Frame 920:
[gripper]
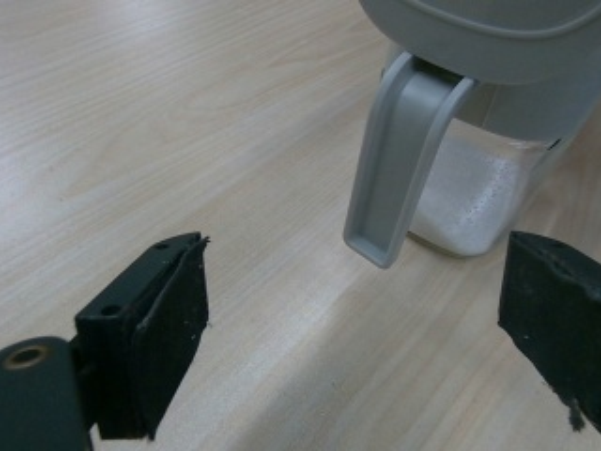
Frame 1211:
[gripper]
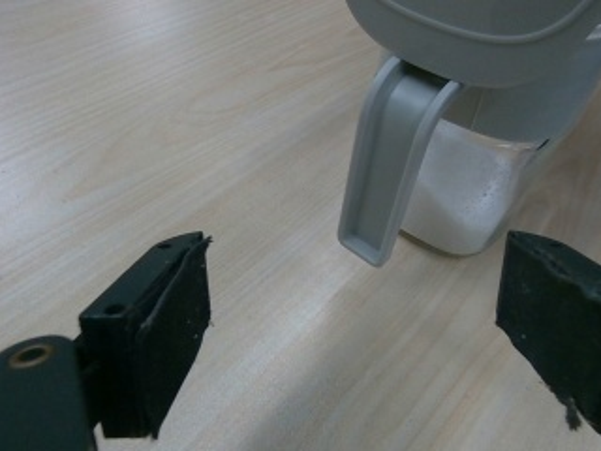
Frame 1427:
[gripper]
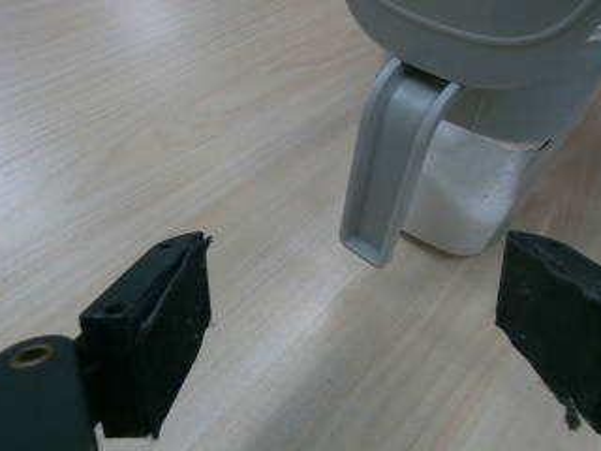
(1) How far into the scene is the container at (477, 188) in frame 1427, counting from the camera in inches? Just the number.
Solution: 6.3
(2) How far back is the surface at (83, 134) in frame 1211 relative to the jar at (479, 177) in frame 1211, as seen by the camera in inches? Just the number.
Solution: 3.4
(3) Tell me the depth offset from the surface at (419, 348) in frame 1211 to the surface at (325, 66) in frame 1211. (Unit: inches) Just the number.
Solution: 5.6
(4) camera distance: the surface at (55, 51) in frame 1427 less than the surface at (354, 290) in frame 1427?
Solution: Nope
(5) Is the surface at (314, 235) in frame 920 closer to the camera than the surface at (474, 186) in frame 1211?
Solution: Nope
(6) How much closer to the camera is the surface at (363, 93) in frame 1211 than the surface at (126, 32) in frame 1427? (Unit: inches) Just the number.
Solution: 2.1
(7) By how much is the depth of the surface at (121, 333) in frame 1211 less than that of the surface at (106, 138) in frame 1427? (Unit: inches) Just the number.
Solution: 7.0
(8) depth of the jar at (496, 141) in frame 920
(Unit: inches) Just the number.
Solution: 5.5
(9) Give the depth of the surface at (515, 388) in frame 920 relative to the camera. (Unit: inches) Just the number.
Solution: 5.7
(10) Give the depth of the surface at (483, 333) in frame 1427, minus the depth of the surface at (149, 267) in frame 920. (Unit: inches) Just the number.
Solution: 3.3
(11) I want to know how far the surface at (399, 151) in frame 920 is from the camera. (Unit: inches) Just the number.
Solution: 4.9
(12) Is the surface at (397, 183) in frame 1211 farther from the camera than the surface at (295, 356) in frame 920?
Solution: Nope
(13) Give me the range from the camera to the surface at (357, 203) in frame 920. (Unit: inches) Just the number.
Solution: 5.7
